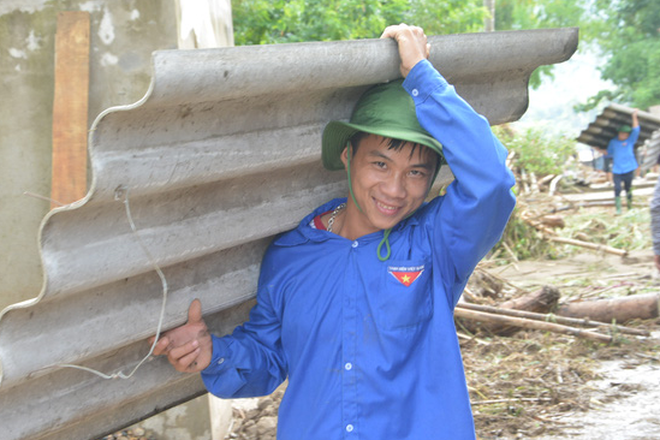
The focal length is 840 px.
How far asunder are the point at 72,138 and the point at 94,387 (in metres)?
2.63

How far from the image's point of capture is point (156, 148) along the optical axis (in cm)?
179

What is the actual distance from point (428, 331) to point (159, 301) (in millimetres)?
718

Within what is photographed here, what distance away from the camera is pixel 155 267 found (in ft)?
6.44

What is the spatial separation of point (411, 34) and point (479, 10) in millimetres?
15509

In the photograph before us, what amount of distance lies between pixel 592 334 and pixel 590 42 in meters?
41.2

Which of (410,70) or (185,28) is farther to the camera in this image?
(185,28)

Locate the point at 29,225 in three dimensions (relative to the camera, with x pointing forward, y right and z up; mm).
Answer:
(4722, -1687, -30)

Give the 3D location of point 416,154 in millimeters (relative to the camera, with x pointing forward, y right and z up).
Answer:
(2306, 236, 179)

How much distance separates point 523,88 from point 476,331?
15.8 feet

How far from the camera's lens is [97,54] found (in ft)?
15.0

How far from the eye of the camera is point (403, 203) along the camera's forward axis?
2.32 m

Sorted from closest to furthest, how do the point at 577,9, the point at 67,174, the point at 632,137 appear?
the point at 67,174 → the point at 632,137 → the point at 577,9

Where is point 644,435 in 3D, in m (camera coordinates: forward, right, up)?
(5.17, 1.93, -1.32)

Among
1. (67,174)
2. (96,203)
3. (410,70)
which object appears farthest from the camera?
(67,174)

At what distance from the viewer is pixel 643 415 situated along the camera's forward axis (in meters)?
5.55

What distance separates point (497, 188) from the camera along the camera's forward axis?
2.10 metres

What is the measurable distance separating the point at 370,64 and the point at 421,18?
1570 centimetres

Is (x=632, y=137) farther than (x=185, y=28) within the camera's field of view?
Yes

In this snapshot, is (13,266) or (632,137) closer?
(13,266)

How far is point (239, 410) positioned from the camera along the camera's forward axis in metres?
5.60

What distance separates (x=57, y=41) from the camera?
452 centimetres

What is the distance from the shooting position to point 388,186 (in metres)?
2.31
